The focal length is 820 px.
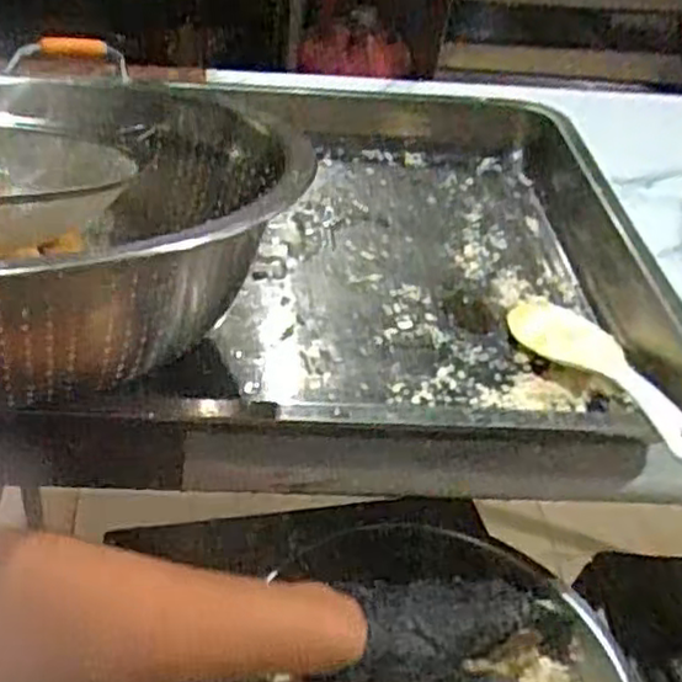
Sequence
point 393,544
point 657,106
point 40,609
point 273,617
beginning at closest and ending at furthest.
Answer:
point 40,609, point 273,617, point 393,544, point 657,106

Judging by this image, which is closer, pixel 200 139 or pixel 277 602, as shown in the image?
pixel 277 602

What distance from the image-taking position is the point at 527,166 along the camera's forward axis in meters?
0.765

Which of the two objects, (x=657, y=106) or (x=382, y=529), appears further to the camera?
(x=657, y=106)

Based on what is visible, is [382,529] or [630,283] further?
[630,283]

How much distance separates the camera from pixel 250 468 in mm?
466

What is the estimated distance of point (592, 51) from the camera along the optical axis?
235.6 centimetres

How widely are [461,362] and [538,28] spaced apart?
1953 mm

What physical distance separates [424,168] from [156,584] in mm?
484

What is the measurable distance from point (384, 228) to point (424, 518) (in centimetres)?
23.2

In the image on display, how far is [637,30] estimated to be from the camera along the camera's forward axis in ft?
7.499

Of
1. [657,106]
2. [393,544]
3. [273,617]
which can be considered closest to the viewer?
[273,617]

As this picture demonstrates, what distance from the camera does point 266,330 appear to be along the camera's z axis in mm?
547

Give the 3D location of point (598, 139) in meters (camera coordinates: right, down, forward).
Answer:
(0.286, -0.225, 0.998)

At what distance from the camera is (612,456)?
0.510m

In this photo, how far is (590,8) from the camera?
2276 mm

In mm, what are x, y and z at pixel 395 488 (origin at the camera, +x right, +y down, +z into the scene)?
(31, 89, 491)

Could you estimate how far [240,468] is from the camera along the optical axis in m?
0.465

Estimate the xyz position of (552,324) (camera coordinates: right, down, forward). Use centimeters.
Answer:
(14.4, -1.0, 59.9)

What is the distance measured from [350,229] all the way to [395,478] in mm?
243

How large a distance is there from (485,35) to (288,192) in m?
2.058

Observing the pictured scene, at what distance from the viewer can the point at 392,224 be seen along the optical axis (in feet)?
2.211

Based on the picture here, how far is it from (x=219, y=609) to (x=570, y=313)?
1.137ft
